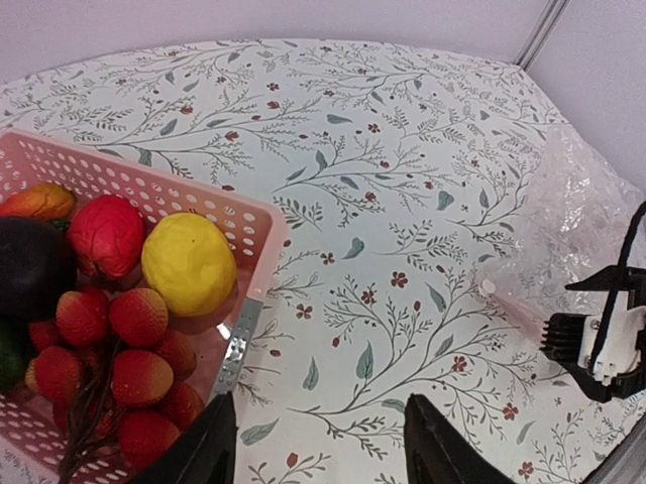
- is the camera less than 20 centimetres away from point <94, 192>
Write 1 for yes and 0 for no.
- 0
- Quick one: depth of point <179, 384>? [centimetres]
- around 20.3 centimetres
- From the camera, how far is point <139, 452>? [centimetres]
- around 14.4 centimetres
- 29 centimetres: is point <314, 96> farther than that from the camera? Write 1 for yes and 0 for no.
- 1
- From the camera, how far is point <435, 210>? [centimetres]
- around 35.9 centimetres
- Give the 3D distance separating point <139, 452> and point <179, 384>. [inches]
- around 2.4 inches
